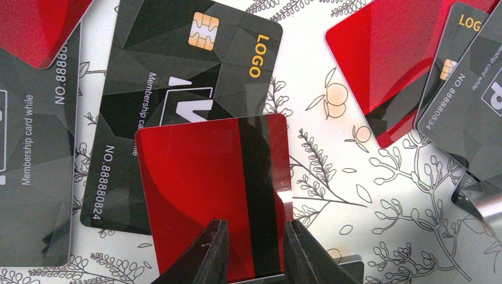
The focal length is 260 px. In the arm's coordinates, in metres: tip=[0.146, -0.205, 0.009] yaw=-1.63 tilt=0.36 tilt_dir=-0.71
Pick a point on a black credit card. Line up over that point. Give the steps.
Black credit card: at (37, 91)
Where the gripper would land: (254, 227)
Offset right in the picture ≈ -0.068 m
Offset up in the picture ≈ 0.053 m
Picture right, in the arm's axes = (cos(yaw), sin(yaw)) = (cos(-1.63), sin(-1.63)) = (-0.059, -0.998)
Picture up, in the arm's axes = (-sin(yaw), cos(yaw)) = (0.998, -0.059)
Move = offset right * picture right + offset up * picture up = -0.068 * (-0.059, -0.998) + 0.053 * (0.998, -0.059) = (0.057, 0.065) m
Target = tip + move = (0.146, -0.205) + (0.057, 0.065) = (0.203, -0.140) m
Length of the move = sqrt(0.057^2 + 0.065^2) = 0.086 m
Lined up before moving (within 0.02 m)? 0.086 >= 0.02, so no
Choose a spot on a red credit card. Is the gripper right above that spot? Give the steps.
Red credit card: at (382, 41)
Where the gripper would land: (254, 227)
Offset right in the picture ≈ 0.053 m
Offset up in the picture ≈ 0.071 m
Picture right, in the arm's axes = (cos(yaw), sin(yaw)) = (cos(-1.63), sin(-1.63)) = (-0.059, -0.998)
Picture up, in the arm's axes = (-sin(yaw), cos(yaw)) = (0.998, -0.059)
Move = offset right * picture right + offset up * picture up = 0.053 * (-0.059, -0.998) + 0.071 * (0.998, -0.059) = (0.068, -0.057) m
Target = tip + move = (0.146, -0.205) + (0.068, -0.057) = (0.214, -0.262) m
Length of the move = sqrt(0.068^2 + (-0.057)^2) = 0.089 m
Lined up (within 0.02 m)? 0.089 >= 0.02, so no
